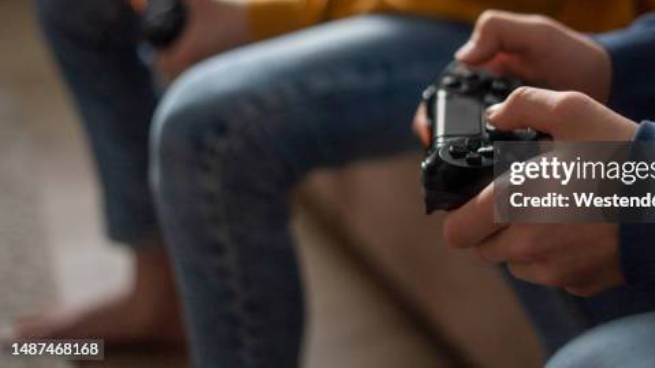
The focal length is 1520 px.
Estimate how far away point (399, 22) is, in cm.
158.3
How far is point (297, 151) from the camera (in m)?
1.511
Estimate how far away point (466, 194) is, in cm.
108.3
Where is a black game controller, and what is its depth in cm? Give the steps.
Pixel: (462, 136)
Edges: (446, 209), (479, 71)
Apparent size = √((479 − 446)² + (209 − 71)²) = 142 px
True size ≈ 10.5 cm
Depth = focal length × true size ÷ apparent size = 1520 × 10.5 ÷ 142 = 112.4 cm
